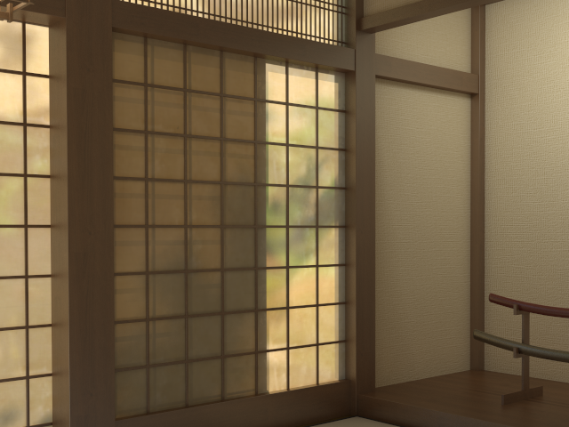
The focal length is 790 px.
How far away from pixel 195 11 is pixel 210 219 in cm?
116

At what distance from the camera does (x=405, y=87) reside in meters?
5.62

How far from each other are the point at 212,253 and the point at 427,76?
2194mm

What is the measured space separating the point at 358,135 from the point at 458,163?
1.19m

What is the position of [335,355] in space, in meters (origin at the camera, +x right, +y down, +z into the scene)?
(0.33, 0.92, 5.12)

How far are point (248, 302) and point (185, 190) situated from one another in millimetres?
792

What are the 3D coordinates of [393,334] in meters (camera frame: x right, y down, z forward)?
(0.75, 0.84, 5.49)

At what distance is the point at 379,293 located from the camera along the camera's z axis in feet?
17.7

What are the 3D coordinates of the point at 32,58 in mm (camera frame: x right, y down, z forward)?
(-1248, -769, 3869)

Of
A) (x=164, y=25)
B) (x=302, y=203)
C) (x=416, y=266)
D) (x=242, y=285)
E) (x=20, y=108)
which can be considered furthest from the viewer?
(x=416, y=266)

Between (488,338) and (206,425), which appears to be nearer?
(206,425)

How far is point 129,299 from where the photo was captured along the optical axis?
13.4 feet

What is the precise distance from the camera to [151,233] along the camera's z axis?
13.7ft

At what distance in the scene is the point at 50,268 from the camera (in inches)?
153

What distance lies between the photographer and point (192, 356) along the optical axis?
4347 mm

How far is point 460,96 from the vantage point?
6052 mm

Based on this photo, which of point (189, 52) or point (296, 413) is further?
point (296, 413)

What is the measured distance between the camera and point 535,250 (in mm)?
5795

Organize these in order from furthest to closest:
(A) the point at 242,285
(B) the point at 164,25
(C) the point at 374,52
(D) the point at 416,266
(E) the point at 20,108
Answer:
(D) the point at 416,266
(C) the point at 374,52
(A) the point at 242,285
(B) the point at 164,25
(E) the point at 20,108

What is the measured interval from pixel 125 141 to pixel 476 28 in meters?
3.20

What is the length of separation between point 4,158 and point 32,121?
242 millimetres

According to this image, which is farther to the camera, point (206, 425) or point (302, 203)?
point (302, 203)

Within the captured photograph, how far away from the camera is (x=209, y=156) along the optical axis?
4.46 m
